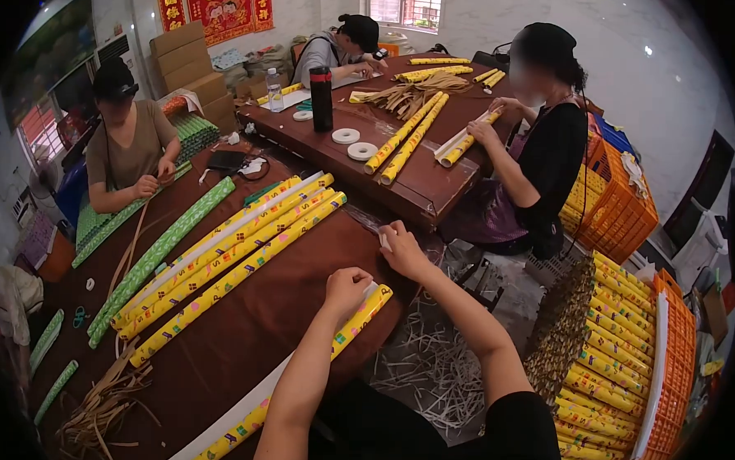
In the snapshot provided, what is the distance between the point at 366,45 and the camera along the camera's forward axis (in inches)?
39.09

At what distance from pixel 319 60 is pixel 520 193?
103.8 cm

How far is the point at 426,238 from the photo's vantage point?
23.39 inches

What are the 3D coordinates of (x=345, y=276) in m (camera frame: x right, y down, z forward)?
(-0.041, 0.086, 0.468)

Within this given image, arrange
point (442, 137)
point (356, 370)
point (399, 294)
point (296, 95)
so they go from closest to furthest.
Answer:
point (356, 370), point (399, 294), point (442, 137), point (296, 95)

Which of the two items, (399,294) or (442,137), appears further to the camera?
(442,137)

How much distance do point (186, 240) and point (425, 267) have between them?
0.608 metres

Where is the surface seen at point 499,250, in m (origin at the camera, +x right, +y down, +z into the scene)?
(0.499, 0.077, 0.863)

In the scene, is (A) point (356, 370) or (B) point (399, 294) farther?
(B) point (399, 294)

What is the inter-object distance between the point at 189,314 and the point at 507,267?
1008 mm

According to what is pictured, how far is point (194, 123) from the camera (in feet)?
4.159

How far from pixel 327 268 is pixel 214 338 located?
28.6 centimetres

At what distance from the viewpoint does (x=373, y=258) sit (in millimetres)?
552

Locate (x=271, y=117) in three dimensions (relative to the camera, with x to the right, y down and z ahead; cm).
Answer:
(-36.3, -42.9, 85.0)

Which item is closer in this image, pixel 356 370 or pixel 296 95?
pixel 356 370

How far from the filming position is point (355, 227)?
604 mm

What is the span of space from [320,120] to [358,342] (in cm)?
63.0

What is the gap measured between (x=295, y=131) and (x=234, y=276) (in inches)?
20.26

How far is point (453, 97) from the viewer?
104.5 centimetres

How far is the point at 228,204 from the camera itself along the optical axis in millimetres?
661

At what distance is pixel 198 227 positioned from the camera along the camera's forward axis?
0.602 m

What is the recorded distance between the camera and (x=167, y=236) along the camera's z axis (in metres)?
0.545

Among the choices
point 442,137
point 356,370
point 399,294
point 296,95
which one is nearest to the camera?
point 356,370
